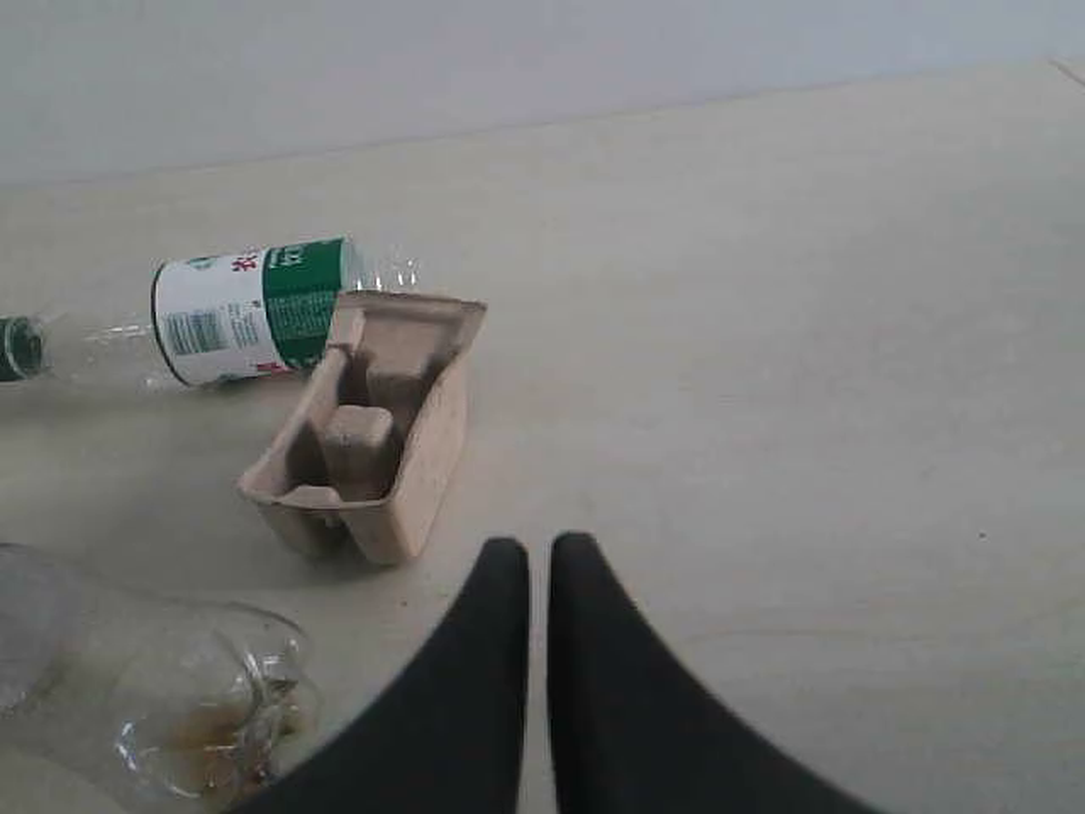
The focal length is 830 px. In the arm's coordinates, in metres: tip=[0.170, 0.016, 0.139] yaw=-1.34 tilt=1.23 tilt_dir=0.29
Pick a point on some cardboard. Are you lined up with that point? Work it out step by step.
Cardboard: pixel (436, 445)
Spot straight below the gripper: below the image
Offset right in the image ~ -0.059 m
Offset up in the image ~ 0.172 m
Image right, in the arm's axes = (cos(yaw), sin(yaw)) = (cos(-1.34), sin(-1.34)) = (0.229, -0.973)
Image up, in the arm's axes = (-sin(yaw), cos(yaw)) = (0.973, 0.229)
Move = offset right * image right + offset up * image up = -0.059 * (0.229, -0.973) + 0.172 * (0.973, 0.229) = (0.154, 0.097) m
Goal = tip + move = (0.170, 0.016) + (0.154, 0.097) = (0.324, 0.113) m
Distance to move = sqrt(0.154**2 + 0.097**2) = 0.182 m
Lined up (within 0.02 m)? 0.182 >= 0.02, so no
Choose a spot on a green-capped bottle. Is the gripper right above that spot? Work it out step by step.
Green-capped bottle: pixel (238, 314)
Spot straight below the gripper: below the image
Offset right in the image ~ -0.159 m
Offset up in the image ~ 0.254 m
Image right, in the arm's axes = (cos(yaw), sin(yaw)) = (cos(-1.34), sin(-1.34)) = (0.229, -0.973)
Image up, in the arm's axes = (-sin(yaw), cos(yaw)) = (0.973, 0.229)
Move = offset right * image right + offset up * image up = -0.159 * (0.229, -0.973) + 0.254 * (0.973, 0.229) = (0.211, 0.213) m
Goal = tip + move = (0.170, 0.016) + (0.211, 0.213) = (0.381, 0.229) m
Distance to move = sqrt(0.211**2 + 0.213**2) = 0.300 m
Lined up (within 0.02 m)? 0.300 >= 0.02, so no
